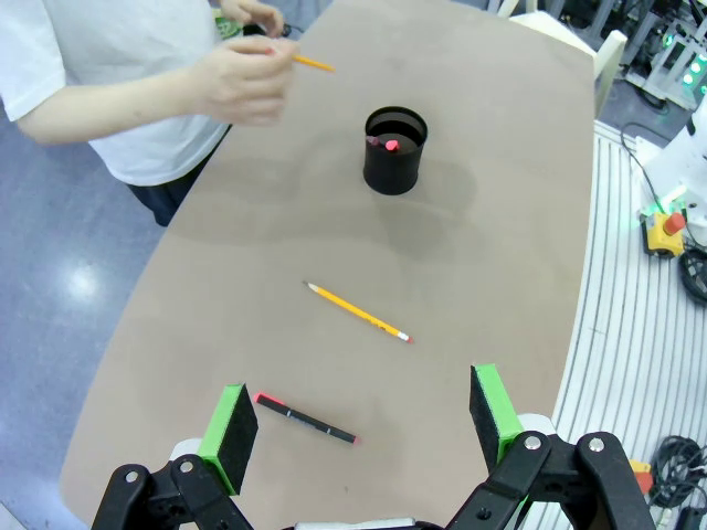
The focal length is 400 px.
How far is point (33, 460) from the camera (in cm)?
122.5
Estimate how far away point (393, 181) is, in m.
0.54
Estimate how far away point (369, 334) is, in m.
0.50
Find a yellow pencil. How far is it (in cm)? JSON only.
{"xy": [317, 289], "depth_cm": 52.0}
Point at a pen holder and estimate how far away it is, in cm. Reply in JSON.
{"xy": [405, 131], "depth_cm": 53.7}
